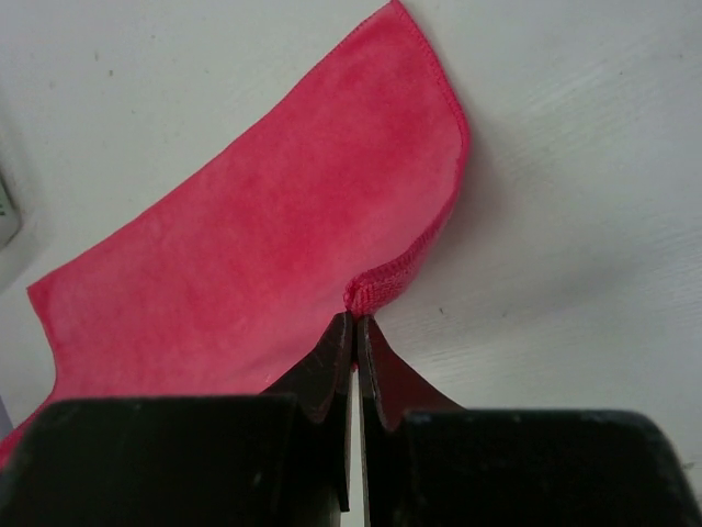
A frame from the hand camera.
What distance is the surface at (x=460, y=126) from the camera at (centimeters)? 27.0 centimeters.
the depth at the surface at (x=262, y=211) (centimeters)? That's 35.6 centimeters.
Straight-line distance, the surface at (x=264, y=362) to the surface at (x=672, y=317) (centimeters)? I'd say 30.4 centimeters.
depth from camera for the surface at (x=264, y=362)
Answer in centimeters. Approximately 38.5 centimeters.
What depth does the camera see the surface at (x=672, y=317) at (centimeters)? 24.0 centimeters.
